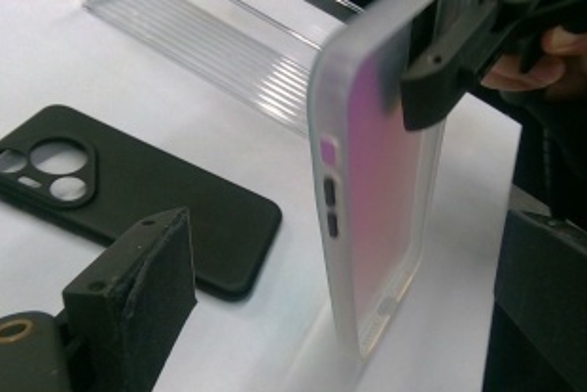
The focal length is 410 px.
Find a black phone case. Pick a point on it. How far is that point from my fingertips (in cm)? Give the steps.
Where the fingertips would meet: pixel (340, 250), depth ≈ 11.2 cm
Black phone case: pixel (142, 182), depth ≈ 24.2 cm
Ahead = object depth − fingertip depth = 24.2 − 11.2 = 13.0 cm
Right of the fingertips ≈ -10.4 cm
Down from the fingertips ≈ -3.3 cm
Straight-line distance = √(ahead² + right² + down²) = √(13.0² + (-10.4)² + (-3.3)²) = 17.0 cm
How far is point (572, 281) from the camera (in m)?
0.079
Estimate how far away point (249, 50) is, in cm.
37.9
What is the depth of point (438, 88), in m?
0.117
